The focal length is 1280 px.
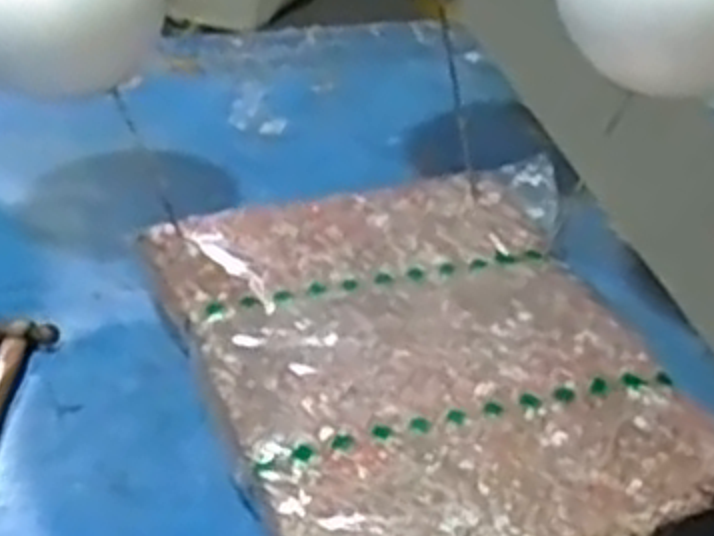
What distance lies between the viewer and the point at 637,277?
1.270 m

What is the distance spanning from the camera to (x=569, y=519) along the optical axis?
878 millimetres

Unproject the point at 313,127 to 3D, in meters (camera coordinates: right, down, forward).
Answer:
(-0.053, -0.170, 1.541)

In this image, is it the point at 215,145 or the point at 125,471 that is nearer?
the point at 125,471

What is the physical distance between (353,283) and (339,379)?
0.141m

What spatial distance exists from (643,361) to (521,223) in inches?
9.33

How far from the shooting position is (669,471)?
92.0 cm

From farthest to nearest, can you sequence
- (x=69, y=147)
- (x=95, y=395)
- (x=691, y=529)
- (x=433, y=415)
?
(x=69, y=147) → (x=95, y=395) → (x=433, y=415) → (x=691, y=529)

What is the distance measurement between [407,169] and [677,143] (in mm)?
1409

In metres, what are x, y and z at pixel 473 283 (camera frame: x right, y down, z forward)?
(0.103, 0.013, 1.132)

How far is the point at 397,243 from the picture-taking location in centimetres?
118.4

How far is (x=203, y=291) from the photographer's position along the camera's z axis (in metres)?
1.118

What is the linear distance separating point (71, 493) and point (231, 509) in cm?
12.6

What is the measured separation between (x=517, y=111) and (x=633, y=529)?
0.864 metres

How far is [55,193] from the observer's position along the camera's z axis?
1.366 meters

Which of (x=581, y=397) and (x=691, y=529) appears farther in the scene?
(x=581, y=397)

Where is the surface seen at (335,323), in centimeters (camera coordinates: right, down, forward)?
(-1.8, 4.6, 107.3)

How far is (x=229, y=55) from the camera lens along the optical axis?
173.1cm

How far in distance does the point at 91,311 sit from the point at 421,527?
0.460 meters

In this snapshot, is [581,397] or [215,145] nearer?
[581,397]

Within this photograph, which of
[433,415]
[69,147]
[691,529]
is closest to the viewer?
[691,529]

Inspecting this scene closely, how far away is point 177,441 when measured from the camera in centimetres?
102.4

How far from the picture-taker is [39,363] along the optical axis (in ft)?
3.629
